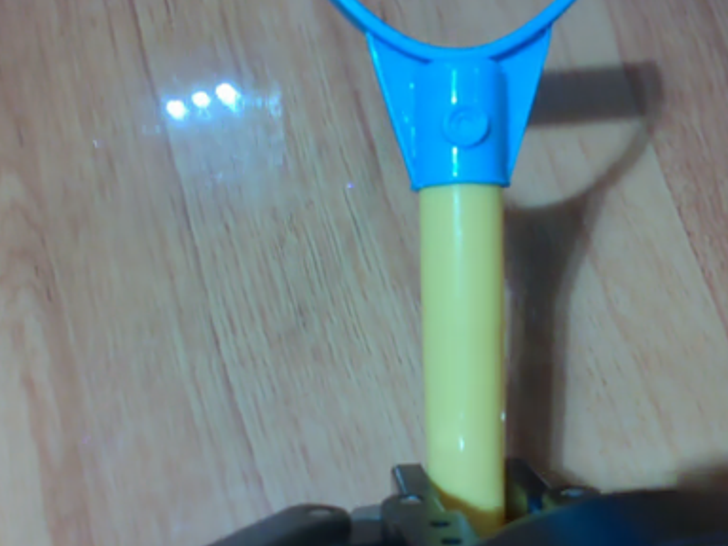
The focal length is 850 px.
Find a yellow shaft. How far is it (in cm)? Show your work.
Pixel: (461, 207)
Opposite edges: (422, 361), (502, 359)
Apparent span = √((502 - 422)² + (361 - 359)²) = 80 px
Physical span ≈ 1.6 cm
Depth = focal length · physical span / apparent span = 850 · 1.6 / 80 = 17.0 cm
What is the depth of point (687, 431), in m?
0.285
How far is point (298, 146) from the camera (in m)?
0.345
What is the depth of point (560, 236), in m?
0.314
